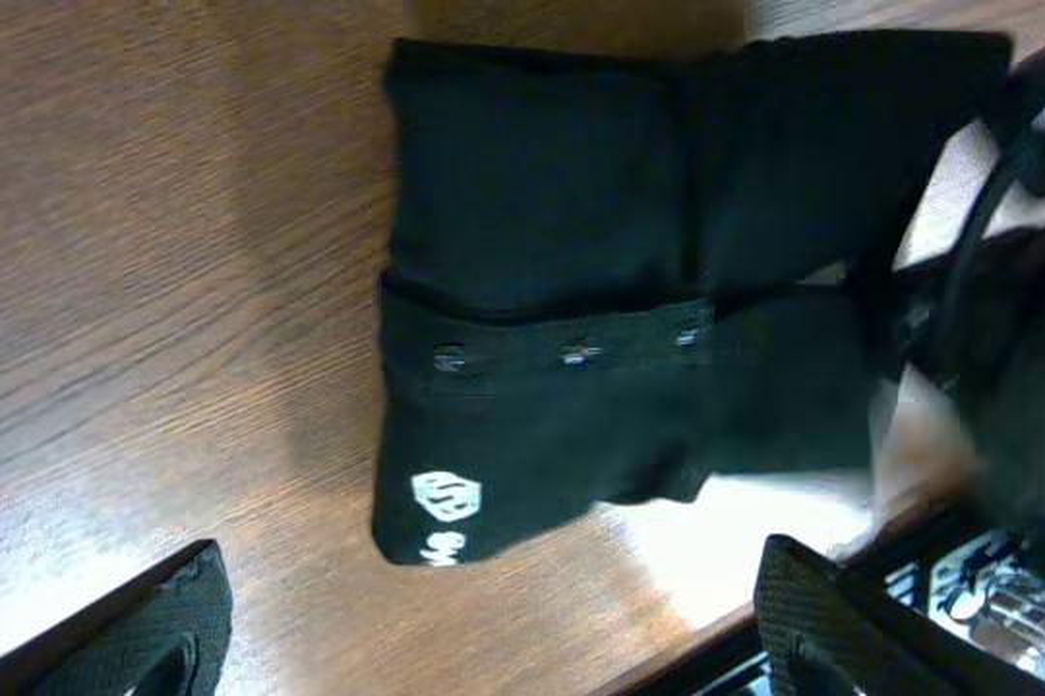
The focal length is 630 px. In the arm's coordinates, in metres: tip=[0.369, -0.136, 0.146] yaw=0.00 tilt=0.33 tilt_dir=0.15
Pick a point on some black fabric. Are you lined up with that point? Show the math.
Black fabric: pixel (622, 360)
Spot straight below the gripper: (357, 278)
Error right in the picture ~ 0.081 m
Error up in the picture ~ -0.021 m
Picture right, in the arm's axes = (cos(yaw), sin(yaw)) = (cos(0.00), sin(0.00)) = (1.000, 0.000)
Picture up, in the arm's axes = (-sin(yaw), cos(yaw)) = (0.000, 1.000)
Move = error right * picture right + error up * picture up = 0.081 * (1.000, 0.000) + (-0.021) * (0.000, 1.000) = (0.081, -0.021) m
Goal = tip + move = (0.369, -0.136) + (0.081, -0.021) = (0.450, -0.157) m
Length of the move = sqrt(0.081**2 + (-0.021)**2) = 0.084 m
Lined up (within 0.02 m)? 0.084 >= 0.02, so no
